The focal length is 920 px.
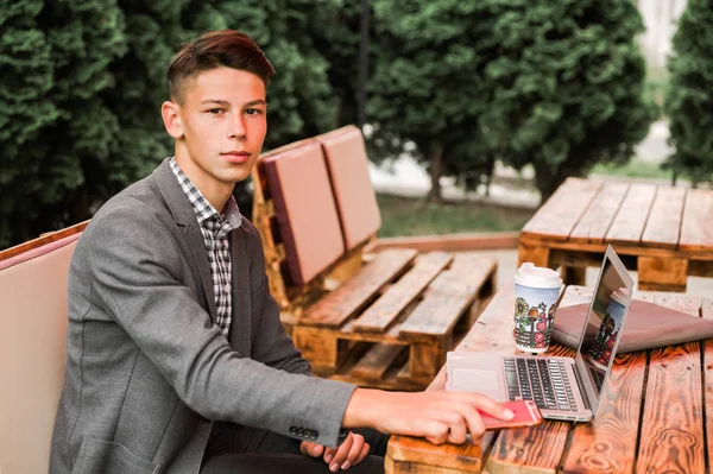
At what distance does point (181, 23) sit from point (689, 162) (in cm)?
434

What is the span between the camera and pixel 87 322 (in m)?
2.11

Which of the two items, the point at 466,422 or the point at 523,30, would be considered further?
the point at 523,30

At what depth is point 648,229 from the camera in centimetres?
404

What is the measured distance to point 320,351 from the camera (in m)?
4.04

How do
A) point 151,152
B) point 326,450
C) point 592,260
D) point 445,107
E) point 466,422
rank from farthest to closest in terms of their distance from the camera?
1. point 445,107
2. point 151,152
3. point 592,260
4. point 326,450
5. point 466,422

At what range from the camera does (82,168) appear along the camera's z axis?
219 inches

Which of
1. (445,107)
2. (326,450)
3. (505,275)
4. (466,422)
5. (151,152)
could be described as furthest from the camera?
(445,107)

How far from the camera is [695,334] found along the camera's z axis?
8.29 ft

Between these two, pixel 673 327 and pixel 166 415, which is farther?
pixel 673 327

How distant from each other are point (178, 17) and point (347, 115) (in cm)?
303

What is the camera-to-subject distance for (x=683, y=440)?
190 centimetres

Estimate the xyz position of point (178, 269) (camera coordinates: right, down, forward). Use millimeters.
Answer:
(-404, 73, 2094)

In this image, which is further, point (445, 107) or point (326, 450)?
point (445, 107)

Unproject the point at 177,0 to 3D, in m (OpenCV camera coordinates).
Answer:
(-1.12, -1.47, 5.74)

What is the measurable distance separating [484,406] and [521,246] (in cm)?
222

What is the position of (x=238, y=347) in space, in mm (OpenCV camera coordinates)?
(-305, 285, 2371)

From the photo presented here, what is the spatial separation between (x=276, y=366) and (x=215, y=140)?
2.33 ft

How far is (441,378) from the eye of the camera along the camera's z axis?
2.19m

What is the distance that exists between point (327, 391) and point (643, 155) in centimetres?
1022

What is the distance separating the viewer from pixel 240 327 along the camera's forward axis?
2.37 m

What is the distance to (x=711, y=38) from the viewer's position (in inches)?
286

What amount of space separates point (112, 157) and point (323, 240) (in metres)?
1.77
